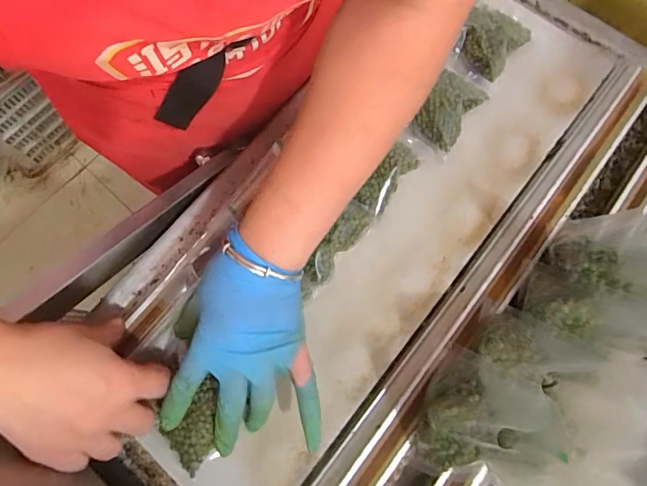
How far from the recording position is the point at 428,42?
25.3cm

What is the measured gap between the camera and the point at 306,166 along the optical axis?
302 mm

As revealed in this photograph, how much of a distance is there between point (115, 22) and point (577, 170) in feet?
1.43

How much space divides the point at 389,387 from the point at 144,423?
0.675ft

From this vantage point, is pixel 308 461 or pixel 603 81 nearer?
pixel 308 461

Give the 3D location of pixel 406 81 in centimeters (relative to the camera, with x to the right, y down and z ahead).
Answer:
(5.2, -10.1, 26.6)

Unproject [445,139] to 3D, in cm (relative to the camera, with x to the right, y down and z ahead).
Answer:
(12.3, -10.5, 43.5)

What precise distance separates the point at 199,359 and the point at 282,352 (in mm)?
62

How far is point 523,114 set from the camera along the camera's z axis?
47.6cm

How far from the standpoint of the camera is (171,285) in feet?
1.31

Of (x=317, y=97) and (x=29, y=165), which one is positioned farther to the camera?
(x=29, y=165)

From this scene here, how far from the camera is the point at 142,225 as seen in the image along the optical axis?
1.471 ft

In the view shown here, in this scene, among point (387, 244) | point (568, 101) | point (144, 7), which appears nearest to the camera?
point (144, 7)

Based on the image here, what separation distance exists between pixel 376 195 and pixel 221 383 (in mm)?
213

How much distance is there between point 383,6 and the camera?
10.06 inches

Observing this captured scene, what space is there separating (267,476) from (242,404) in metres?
0.08

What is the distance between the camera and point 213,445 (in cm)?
36.6

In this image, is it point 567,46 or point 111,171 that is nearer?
point 567,46

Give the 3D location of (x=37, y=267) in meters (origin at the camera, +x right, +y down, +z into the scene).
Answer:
(-0.834, 0.068, 1.262)

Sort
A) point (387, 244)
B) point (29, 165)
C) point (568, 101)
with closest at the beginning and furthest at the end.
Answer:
point (387, 244) → point (568, 101) → point (29, 165)

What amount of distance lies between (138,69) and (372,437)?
0.34 metres

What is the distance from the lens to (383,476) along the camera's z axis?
38.1cm

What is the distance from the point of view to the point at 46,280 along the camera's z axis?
124.9 centimetres
